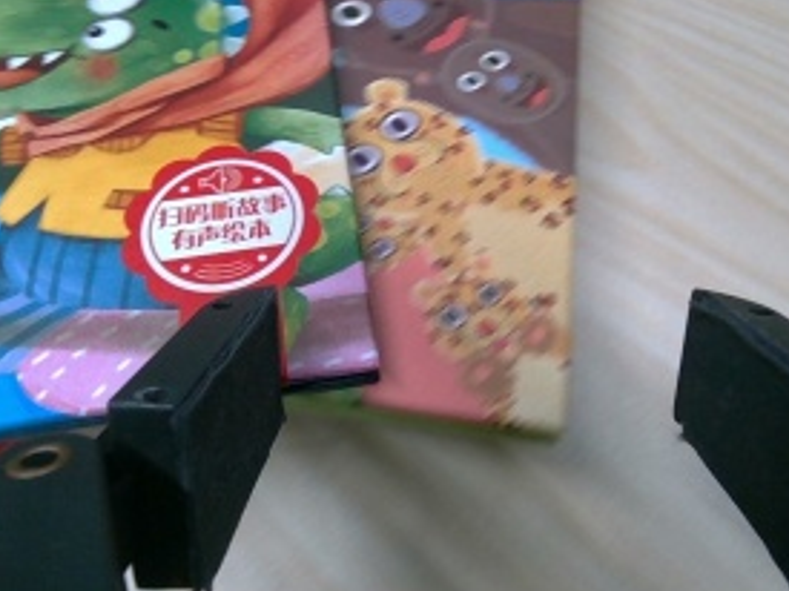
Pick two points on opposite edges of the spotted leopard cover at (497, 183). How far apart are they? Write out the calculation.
True size ≈ 4.8 cm
Edge pixels: (354, 183), (575, 183)
Apparent size = 575 - 354 = 221 px
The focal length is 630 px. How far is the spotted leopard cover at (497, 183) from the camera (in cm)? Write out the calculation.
Distance from the camera = focal length * true size / apparent size = 630 * 4.8 / 221 = 13.7 cm
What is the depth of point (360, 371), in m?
0.11
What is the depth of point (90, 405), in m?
0.09
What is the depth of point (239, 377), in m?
0.08
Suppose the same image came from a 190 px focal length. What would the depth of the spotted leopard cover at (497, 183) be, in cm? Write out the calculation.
Distance from the camera = focal length * true size / apparent size = 190 * 4.8 / 221 = 4.1 cm
